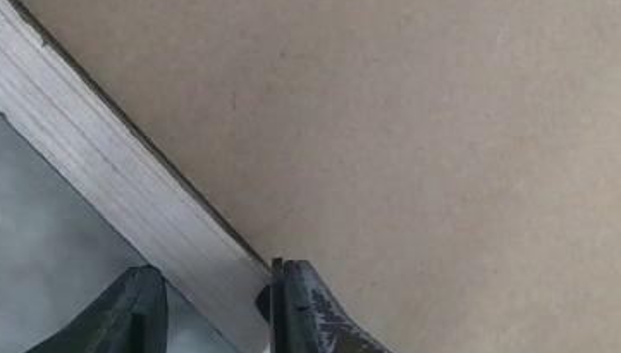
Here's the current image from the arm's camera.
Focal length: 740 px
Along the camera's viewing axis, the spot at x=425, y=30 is 6.8in out.
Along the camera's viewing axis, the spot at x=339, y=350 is 3.8in out.
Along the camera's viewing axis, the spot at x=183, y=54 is 5.9in out.
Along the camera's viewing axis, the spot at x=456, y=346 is 7.4in out.
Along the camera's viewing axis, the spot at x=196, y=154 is 6.1in out.
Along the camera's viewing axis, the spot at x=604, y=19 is 7.5in out.
